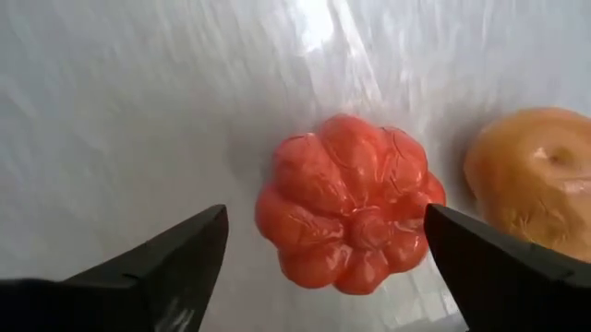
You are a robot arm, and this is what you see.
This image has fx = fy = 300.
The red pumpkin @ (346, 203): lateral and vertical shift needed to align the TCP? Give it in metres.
right: 0.009 metres, up: 0.001 metres
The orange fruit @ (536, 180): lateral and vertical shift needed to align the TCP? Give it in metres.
right: 0.096 metres, up: 0.004 metres
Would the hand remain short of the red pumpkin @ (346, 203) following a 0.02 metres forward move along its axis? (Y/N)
N
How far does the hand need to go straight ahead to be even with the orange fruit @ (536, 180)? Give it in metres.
around 0.026 metres
